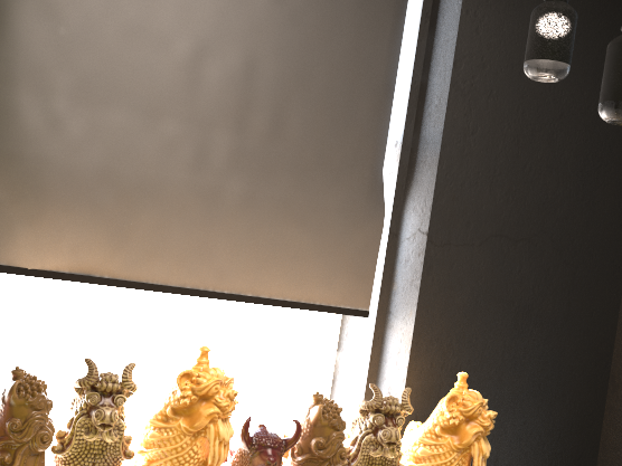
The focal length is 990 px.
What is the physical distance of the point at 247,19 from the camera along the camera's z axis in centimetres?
396

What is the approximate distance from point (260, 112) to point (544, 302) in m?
1.54

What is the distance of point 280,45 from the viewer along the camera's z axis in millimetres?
4035

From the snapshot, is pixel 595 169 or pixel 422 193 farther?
pixel 595 169

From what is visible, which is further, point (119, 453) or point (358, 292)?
point (358, 292)

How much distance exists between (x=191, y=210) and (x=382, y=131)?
3.11 feet

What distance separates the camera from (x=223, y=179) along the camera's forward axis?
3938 mm

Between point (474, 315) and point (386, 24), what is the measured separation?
1.30 m

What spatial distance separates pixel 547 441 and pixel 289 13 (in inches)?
87.0

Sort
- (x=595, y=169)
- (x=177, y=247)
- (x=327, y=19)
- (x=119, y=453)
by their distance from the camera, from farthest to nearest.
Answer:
(x=595, y=169)
(x=327, y=19)
(x=177, y=247)
(x=119, y=453)

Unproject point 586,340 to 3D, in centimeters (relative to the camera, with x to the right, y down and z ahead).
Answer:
(124, 49, 461)

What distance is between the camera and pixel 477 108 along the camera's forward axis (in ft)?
13.9

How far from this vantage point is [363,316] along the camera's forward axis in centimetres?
429

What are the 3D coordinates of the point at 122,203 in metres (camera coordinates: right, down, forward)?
(-0.72, -0.11, 3.74)

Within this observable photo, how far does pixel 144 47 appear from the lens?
3.76 meters

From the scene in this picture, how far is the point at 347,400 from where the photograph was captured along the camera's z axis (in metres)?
4.43

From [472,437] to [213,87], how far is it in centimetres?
166

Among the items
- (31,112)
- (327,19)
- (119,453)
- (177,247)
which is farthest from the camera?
(327,19)

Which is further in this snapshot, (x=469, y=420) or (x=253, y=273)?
(x=253, y=273)

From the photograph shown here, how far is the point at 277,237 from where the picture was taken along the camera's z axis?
13.4 feet

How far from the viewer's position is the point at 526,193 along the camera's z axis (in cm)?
440

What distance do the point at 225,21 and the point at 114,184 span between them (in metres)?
0.80

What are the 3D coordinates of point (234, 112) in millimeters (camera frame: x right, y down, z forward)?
(-308, -484, 3955)
